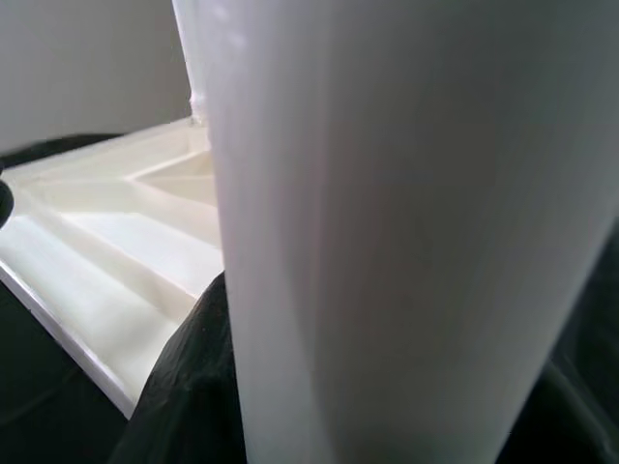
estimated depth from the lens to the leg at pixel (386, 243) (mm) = 51
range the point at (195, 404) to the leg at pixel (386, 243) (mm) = 36
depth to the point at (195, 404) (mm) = 56
